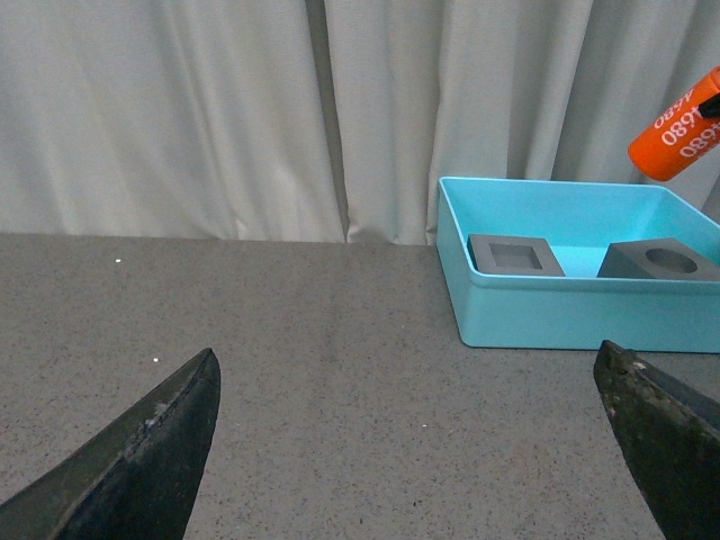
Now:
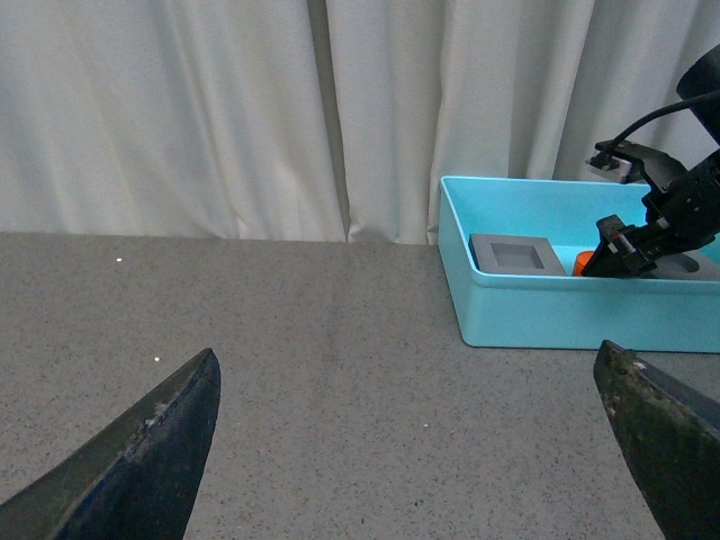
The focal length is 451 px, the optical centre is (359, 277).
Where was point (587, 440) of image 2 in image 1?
[585, 440]
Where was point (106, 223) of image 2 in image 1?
[105, 224]
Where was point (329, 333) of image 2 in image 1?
[327, 334]
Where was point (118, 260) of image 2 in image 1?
[117, 261]
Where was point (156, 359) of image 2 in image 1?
[155, 360]
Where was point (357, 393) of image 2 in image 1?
[355, 393]
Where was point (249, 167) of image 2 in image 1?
[248, 167]
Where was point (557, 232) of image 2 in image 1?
[555, 232]
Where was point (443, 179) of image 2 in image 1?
[442, 180]
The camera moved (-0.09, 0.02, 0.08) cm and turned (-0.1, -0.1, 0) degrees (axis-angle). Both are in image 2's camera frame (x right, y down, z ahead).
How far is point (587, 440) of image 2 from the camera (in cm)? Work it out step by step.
Same point in image 1: (585, 440)
Lens distortion: small
Without the rotation = (585, 440) rotated by (0.1, 0.1, 0) degrees = (586, 439)
Shift in x = 586 - 587 = -1 px, too small to triangulate
Depth by eye: about 39.6 cm
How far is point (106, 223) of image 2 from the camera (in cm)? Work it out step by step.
Same point in image 1: (105, 224)
Lens distortion: small
Without the rotation = (105, 224) rotated by (0.1, 0.1, 0) degrees = (106, 223)
Shift in x = 106 - 106 = 0 px, too small to triangulate
Depth by eye: about 65.9 cm
